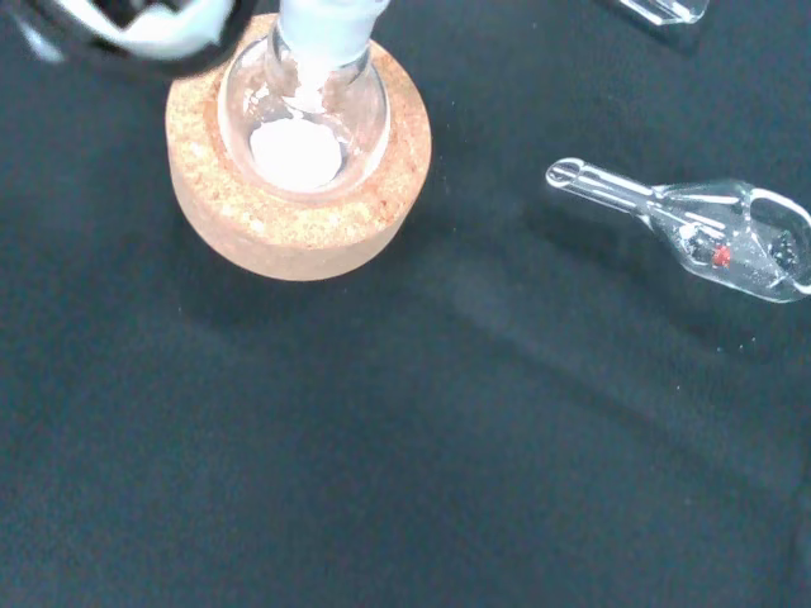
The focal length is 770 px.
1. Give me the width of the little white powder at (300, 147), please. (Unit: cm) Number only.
2.5
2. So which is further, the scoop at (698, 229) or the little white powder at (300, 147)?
scoop
